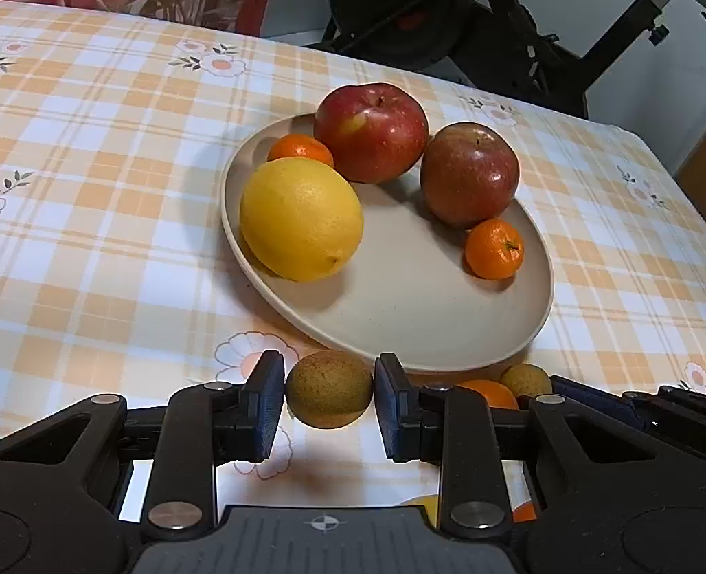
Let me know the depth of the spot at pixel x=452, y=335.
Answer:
around 268 millimetres
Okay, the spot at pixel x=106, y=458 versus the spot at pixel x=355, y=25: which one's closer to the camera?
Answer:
the spot at pixel x=106, y=458
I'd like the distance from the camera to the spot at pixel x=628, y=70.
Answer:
around 1164 millimetres
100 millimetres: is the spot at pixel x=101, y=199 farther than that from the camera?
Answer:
yes
